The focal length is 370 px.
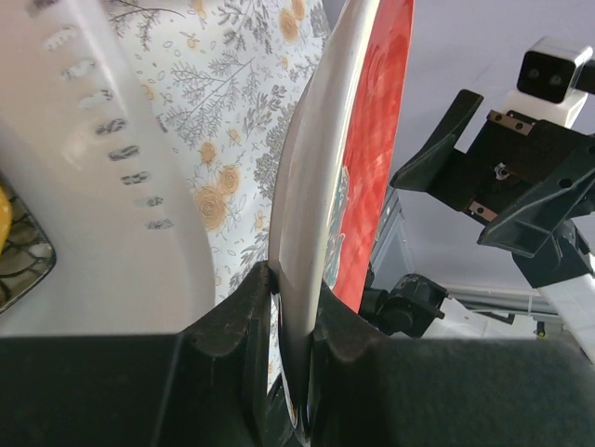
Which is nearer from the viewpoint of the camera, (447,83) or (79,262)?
(79,262)

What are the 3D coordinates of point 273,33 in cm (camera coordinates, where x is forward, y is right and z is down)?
(45.5, -2.1, -24.3)

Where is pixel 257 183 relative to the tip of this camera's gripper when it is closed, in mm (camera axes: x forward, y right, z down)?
(283, -37, -69)

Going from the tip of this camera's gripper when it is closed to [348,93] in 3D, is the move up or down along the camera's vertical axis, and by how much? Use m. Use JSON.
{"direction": "up", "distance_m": 0.054}

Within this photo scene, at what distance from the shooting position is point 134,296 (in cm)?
19.8

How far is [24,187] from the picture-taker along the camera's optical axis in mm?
208

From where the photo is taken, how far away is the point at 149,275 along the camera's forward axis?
187mm

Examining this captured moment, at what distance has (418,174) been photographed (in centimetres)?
32.2

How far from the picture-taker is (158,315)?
0.614 feet

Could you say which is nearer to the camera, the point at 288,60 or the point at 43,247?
the point at 43,247

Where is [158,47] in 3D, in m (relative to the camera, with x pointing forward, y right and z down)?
(0.326, -0.119, -0.161)

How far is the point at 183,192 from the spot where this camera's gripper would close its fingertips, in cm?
6.2

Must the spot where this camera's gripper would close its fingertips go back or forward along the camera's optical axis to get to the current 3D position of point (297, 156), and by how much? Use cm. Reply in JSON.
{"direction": "back", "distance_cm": 4.3}

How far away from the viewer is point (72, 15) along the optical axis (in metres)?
0.13

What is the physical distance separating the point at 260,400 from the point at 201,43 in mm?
367

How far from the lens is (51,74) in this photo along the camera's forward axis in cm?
14.8

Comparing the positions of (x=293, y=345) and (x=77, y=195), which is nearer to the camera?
(x=293, y=345)

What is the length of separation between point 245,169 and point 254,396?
361 mm

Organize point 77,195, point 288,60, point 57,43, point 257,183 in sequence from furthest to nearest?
point 288,60 > point 257,183 > point 77,195 > point 57,43

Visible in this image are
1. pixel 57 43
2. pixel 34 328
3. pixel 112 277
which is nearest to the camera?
pixel 57 43

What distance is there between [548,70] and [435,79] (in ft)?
1.05

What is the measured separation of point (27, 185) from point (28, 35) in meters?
0.10

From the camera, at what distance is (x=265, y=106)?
44.4cm

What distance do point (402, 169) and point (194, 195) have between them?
0.644ft

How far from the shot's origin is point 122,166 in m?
0.16

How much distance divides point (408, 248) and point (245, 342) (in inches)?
32.88

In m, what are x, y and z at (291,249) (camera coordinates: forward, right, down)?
(0.107, 0.000, 0.006)
